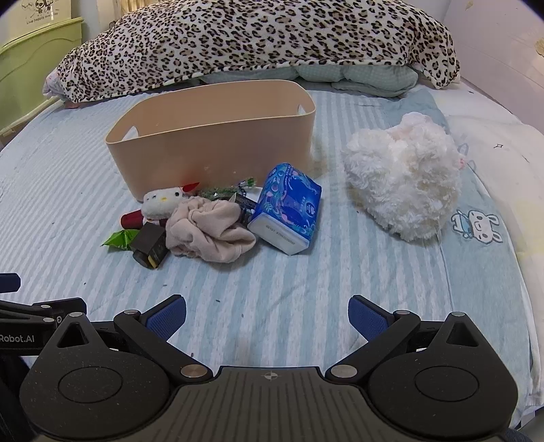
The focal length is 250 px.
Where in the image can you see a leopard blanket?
(255, 41)

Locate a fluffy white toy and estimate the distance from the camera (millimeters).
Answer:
(405,177), 258 millimeters

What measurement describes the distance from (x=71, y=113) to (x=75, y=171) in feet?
1.826

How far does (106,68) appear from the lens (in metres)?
0.602

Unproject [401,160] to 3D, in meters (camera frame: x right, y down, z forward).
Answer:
(0.155, -0.092, 0.264)

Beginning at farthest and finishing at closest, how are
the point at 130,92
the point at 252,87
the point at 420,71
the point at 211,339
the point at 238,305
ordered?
1. the point at 130,92
2. the point at 420,71
3. the point at 252,87
4. the point at 238,305
5. the point at 211,339

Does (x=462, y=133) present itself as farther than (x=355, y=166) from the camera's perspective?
Yes

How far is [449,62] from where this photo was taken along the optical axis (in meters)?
0.483

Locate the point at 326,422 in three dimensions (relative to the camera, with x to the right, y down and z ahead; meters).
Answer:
(0.011, 0.037, 0.041)

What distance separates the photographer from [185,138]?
0.891 feet

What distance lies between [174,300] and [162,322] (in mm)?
16

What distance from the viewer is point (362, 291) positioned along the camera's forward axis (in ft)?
0.846

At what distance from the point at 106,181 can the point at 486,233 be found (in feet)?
2.134

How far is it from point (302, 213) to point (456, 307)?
22.0 centimetres

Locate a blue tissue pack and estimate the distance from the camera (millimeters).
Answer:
(289,207), 279 millimeters

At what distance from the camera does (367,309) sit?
11.1cm

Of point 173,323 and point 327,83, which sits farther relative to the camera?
point 327,83

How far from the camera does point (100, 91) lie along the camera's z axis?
2.159ft

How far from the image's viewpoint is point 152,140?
0.264 meters

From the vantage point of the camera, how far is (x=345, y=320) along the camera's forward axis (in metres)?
0.238
